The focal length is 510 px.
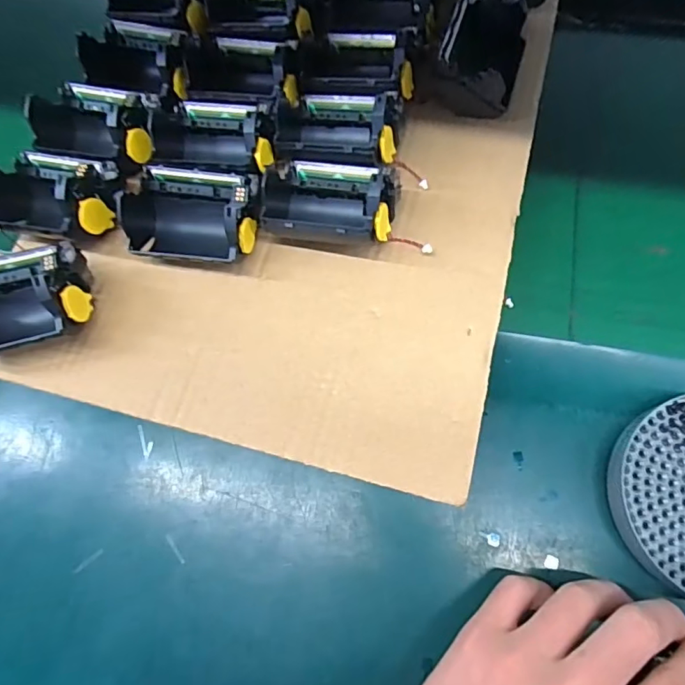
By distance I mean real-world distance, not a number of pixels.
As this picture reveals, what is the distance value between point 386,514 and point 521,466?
0.086m

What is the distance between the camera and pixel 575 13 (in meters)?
0.428

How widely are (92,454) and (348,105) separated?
10.79 inches

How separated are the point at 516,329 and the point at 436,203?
0.100 meters

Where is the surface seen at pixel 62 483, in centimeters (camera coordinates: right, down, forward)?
(-17.5, 8.8, 31.8)

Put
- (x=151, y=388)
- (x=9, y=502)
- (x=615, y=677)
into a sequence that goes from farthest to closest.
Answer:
(x=9, y=502) → (x=151, y=388) → (x=615, y=677)

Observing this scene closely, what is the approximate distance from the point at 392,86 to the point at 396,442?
21.0 cm

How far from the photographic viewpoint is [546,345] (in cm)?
32.0

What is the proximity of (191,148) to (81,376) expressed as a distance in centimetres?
15.9

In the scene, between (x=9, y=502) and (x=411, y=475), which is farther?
(x=9, y=502)

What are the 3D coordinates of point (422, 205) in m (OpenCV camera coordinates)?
(0.050, -0.085, 0.314)

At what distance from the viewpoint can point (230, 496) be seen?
12.13 inches

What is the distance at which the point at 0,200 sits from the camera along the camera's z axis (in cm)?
30.5

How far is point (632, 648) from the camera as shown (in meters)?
0.216

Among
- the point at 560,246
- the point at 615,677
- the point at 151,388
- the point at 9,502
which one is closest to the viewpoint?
the point at 615,677

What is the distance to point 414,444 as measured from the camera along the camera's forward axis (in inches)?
10.20

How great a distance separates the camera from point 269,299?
0.971 feet

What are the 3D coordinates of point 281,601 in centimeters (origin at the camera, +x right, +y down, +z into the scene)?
(-3.5, 14.9, 29.0)

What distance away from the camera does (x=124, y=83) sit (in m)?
0.352

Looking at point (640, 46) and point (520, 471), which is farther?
point (640, 46)

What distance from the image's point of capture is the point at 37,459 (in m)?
0.326

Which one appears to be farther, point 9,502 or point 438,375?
point 9,502

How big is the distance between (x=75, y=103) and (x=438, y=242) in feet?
0.822
